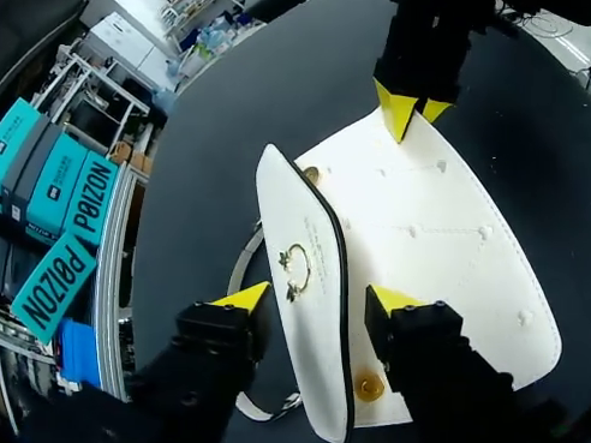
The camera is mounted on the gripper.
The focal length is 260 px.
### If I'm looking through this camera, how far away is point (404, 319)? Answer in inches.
That's 3.0 inches.

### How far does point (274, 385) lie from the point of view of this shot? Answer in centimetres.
It's about 18.9 centimetres away.

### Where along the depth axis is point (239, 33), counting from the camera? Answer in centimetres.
Roughly 295.3 centimetres.

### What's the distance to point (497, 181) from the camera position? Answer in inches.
Close to 5.6 inches.

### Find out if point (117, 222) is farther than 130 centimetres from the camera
nope

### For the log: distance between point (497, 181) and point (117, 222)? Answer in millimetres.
Best guess: 960 millimetres.

